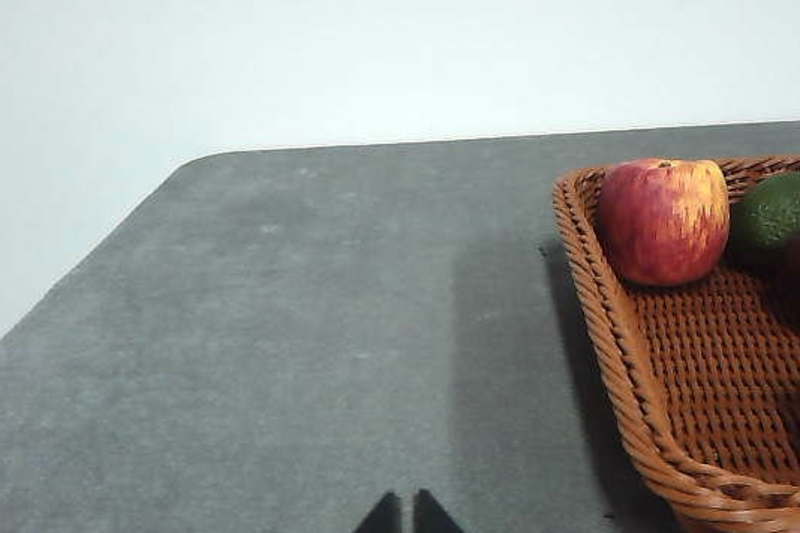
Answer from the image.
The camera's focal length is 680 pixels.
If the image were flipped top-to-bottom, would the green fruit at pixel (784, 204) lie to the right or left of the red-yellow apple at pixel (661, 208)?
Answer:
Right
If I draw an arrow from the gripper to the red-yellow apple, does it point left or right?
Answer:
Right
